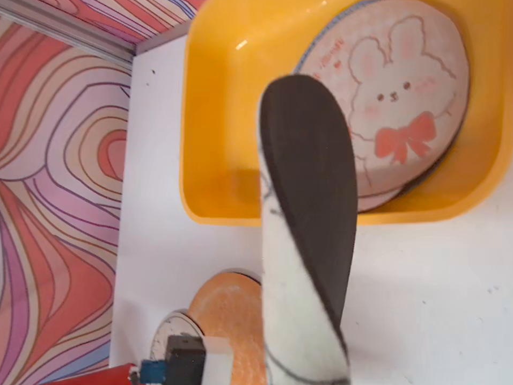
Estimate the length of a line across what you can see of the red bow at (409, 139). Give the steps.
Real size ≈ 5.3 cm
Opposite edges: (375, 153), (435, 129)
Size in pixels = √((435 − 375)² + (153 − 129)²) = 65 px
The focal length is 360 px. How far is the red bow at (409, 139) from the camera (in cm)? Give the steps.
Depth = focal length × real size ÷ size in pixels = 360 × 5.3 ÷ 65 = 29.4 cm
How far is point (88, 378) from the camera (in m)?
0.563
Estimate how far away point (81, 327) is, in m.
0.698
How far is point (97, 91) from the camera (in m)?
0.697
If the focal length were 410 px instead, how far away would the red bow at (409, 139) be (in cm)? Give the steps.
Depth = focal length × real size ÷ size in pixels = 410 × 5.3 ÷ 65 = 33.4 cm
